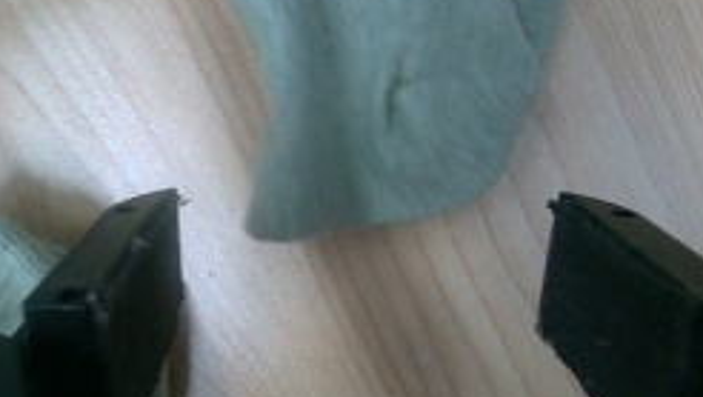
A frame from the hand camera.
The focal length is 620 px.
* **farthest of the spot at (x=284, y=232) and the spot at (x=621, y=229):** spot at (x=284, y=232)
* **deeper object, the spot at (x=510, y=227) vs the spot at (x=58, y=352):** spot at (x=510, y=227)
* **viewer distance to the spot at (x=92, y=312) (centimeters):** 6.5
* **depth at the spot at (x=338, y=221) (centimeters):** 14.6
